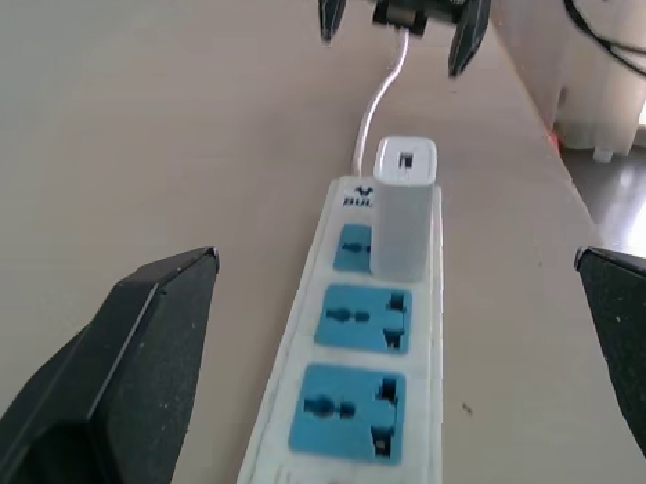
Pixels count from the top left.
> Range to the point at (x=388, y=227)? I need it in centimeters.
I'd say 21.0 centimeters.
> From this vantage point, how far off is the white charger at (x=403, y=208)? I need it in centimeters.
I'd say 20.4 centimeters.
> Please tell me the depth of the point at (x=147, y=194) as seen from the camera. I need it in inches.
13.3 inches.
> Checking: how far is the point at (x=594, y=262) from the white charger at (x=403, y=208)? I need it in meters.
That's roughly 0.111 meters.
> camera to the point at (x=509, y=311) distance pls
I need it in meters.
The depth is 0.256 meters.
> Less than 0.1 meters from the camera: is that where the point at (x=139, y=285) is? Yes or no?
Yes.
